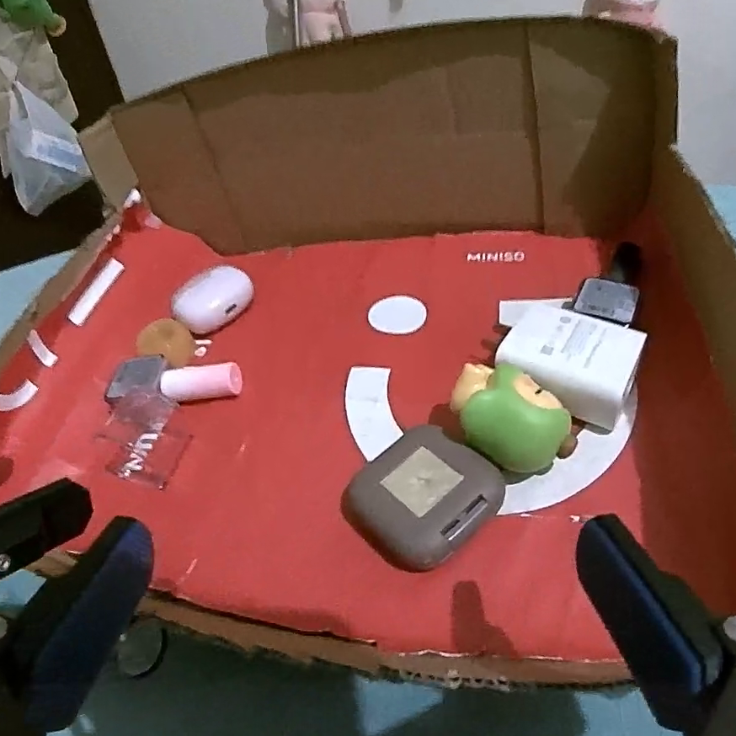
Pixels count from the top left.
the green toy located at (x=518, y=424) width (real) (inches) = 1.3
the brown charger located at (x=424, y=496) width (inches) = 2.0
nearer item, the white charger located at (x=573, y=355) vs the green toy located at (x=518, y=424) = green toy
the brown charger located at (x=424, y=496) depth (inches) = 7.1
